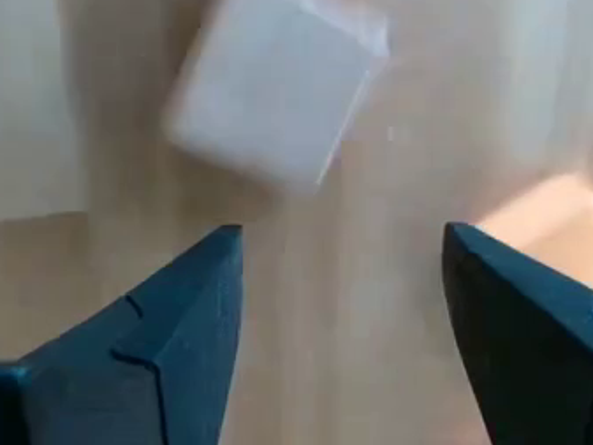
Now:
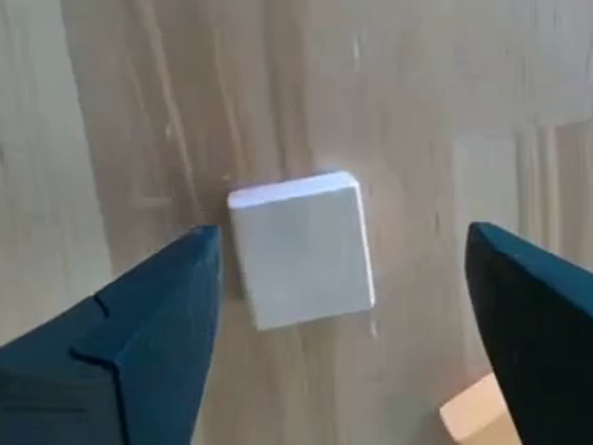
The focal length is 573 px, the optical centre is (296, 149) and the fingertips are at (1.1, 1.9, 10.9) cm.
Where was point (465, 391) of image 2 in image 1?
[519, 198]
